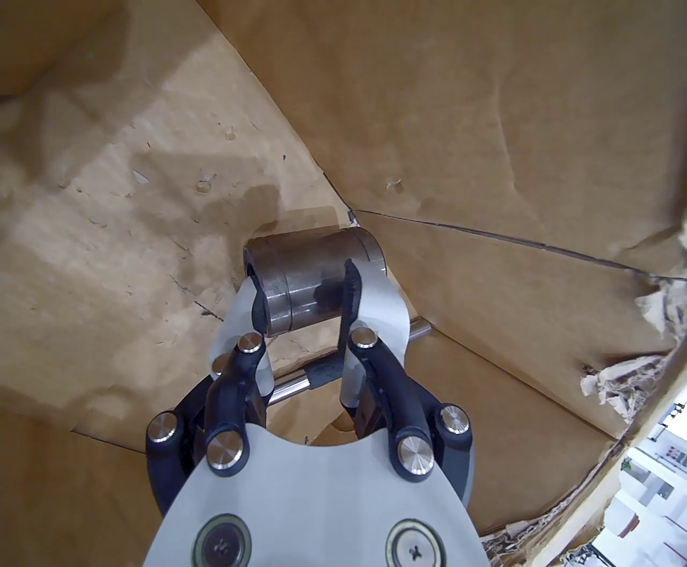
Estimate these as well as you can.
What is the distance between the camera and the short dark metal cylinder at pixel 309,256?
approximately 13.8cm

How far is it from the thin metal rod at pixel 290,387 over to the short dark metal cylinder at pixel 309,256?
approximately 10.1cm

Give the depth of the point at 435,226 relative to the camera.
approximately 11.7cm

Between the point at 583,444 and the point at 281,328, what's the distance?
approximately 18.9cm

